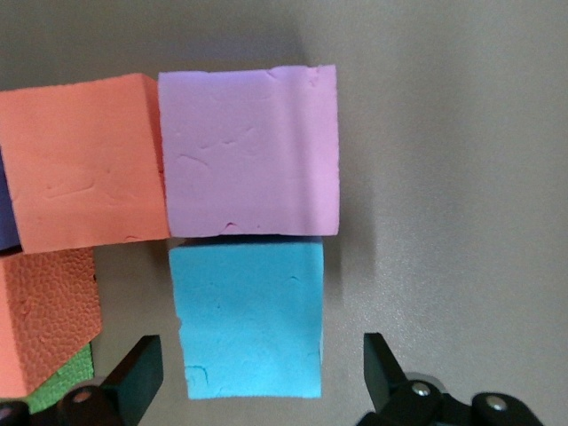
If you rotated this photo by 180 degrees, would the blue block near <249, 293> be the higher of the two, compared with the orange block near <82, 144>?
yes
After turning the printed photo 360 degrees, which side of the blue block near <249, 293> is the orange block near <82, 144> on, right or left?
left
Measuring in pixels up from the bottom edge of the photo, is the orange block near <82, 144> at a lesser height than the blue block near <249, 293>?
no
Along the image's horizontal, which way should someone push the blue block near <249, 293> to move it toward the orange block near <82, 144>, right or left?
left
